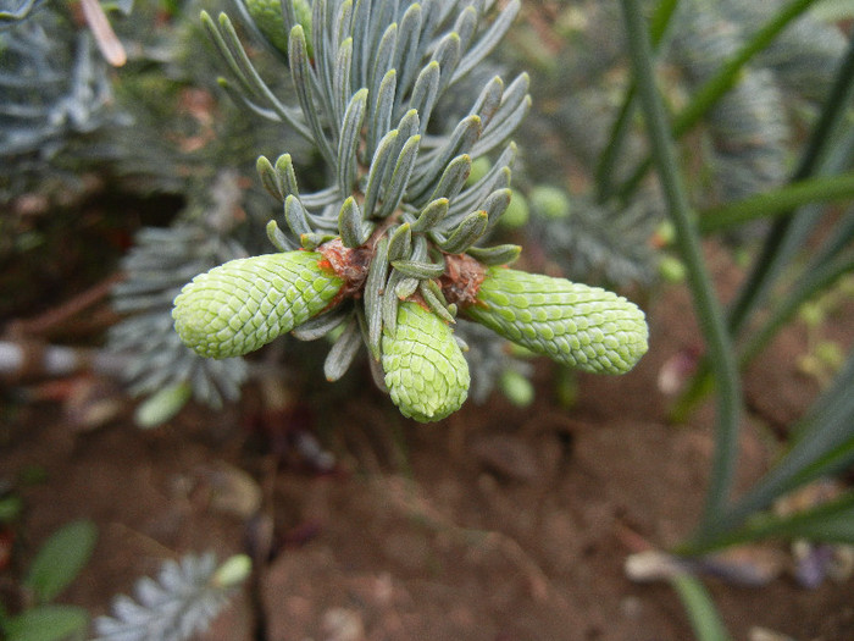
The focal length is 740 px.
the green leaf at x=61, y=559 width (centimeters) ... 1.1
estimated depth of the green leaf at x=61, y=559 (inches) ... 7.1
